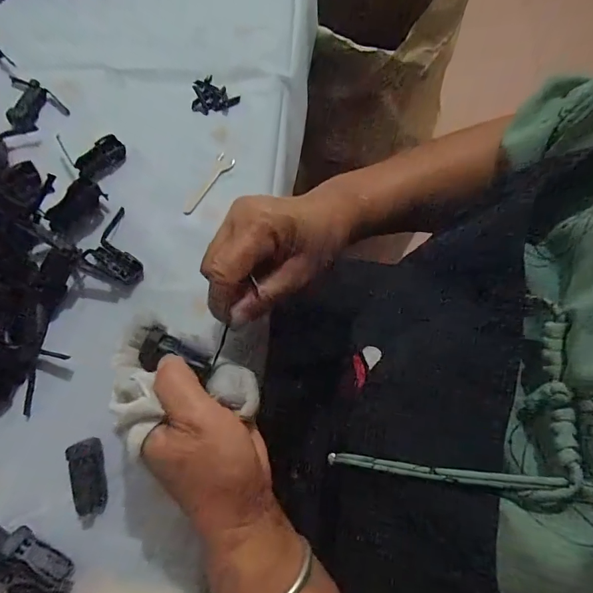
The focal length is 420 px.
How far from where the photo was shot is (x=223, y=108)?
401 millimetres

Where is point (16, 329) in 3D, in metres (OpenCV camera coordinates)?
(-0.220, 0.026, 0.328)

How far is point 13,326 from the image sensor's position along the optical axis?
32.8 cm

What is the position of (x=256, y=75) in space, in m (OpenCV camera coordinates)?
(-0.039, -0.216, 0.407)

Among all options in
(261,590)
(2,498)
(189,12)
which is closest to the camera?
(261,590)

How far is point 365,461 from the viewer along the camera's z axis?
0.214m

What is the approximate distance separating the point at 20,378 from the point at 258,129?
11.70 inches

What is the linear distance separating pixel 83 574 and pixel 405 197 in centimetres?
33.5

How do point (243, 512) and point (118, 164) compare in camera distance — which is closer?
point (243, 512)

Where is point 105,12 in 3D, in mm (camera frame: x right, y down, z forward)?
(-212, -315, 463)

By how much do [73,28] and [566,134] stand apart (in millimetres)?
502

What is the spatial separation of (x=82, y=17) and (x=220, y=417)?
0.485m

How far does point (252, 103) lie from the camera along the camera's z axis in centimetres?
40.6

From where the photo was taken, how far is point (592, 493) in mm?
157

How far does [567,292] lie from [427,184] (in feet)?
0.446

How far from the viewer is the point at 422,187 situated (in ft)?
0.974

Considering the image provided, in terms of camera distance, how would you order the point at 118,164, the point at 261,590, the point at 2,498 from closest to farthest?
the point at 261,590 < the point at 2,498 < the point at 118,164

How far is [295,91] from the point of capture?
0.419 meters

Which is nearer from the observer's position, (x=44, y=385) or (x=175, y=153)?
(x=44, y=385)

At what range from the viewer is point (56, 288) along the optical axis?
0.347 metres

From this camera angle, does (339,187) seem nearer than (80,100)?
Yes

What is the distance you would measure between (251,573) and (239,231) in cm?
18.2

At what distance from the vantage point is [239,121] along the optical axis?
0.400 metres
